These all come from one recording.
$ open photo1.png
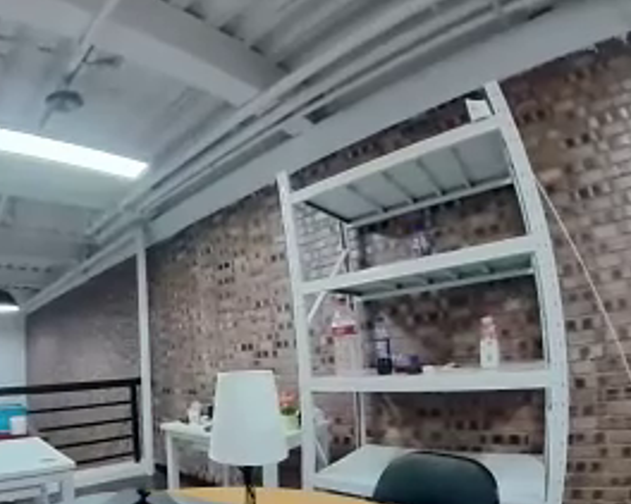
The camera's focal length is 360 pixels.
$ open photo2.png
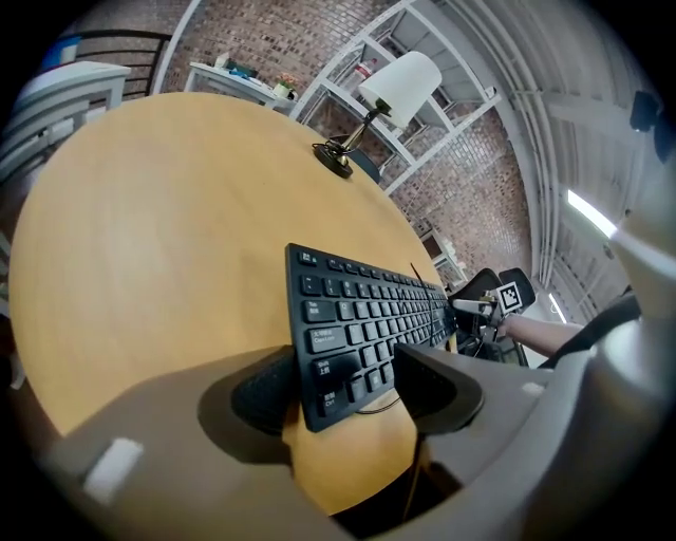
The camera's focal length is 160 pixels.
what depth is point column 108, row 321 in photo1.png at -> 377 cm
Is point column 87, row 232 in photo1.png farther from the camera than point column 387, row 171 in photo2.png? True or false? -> true
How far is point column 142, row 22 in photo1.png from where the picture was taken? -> 147 cm
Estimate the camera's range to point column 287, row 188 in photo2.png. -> 22 cm
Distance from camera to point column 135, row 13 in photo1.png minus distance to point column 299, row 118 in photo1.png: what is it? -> -98 cm
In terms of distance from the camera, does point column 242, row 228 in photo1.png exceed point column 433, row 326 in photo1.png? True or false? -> true
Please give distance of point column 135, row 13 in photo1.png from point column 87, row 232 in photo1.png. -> 264 cm
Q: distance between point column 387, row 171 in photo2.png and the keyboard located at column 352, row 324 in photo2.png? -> 201 cm
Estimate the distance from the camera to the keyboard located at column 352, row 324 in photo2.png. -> 12 cm
